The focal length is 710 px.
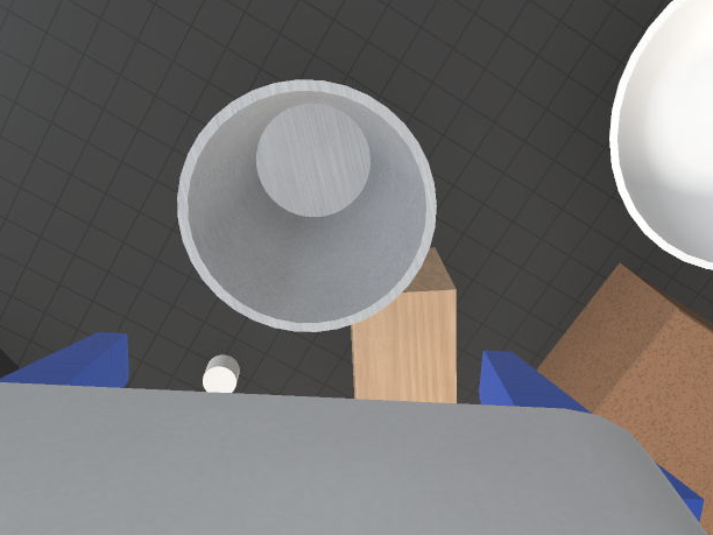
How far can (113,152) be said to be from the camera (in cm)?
29.3

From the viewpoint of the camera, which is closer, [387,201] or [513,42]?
[387,201]

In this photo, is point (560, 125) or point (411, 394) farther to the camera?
point (560, 125)

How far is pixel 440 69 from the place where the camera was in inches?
11.32

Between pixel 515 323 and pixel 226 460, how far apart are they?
27.1 cm

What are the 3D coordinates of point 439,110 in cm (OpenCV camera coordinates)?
(3.4, -6.5, 29.3)

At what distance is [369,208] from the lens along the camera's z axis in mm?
277

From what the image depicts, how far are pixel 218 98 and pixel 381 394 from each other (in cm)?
13.5

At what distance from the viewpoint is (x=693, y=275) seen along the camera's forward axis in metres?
0.320

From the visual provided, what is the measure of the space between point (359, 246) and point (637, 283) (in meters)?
0.122

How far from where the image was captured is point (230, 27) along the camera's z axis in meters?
0.279

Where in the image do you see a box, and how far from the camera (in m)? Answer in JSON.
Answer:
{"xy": [657, 385], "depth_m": 0.272}

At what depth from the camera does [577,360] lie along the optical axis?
0.998 feet

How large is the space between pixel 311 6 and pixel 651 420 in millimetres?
209

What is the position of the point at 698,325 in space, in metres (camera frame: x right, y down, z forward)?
(0.128, 0.022, 0.265)

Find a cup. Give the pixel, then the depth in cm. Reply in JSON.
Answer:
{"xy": [306, 205], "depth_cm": 29.9}

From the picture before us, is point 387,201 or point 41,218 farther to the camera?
point 41,218

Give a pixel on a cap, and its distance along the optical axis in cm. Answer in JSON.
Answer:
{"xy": [221, 374], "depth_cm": 31.2}

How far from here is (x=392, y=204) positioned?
25.2cm

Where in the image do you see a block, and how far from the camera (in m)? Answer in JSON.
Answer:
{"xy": [410, 342], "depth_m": 0.265}

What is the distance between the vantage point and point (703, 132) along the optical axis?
11.64 inches
